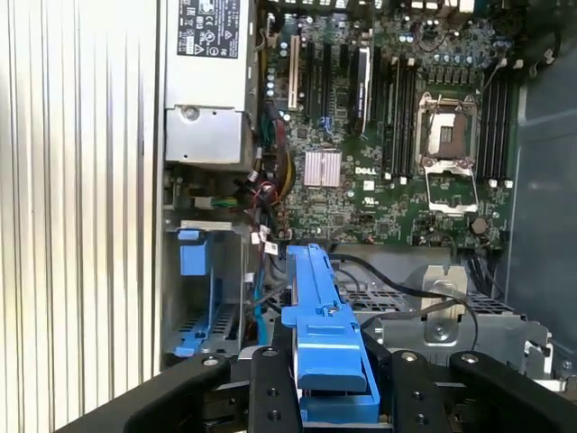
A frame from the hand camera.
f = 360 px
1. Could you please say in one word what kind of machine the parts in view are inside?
Computer
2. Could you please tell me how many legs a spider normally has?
A spider normally has eight legs.
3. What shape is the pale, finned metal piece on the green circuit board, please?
Roughly square
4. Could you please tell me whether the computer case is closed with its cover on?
No, the case is open and its inside is visible.
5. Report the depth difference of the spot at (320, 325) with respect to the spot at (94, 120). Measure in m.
About -0.180 m
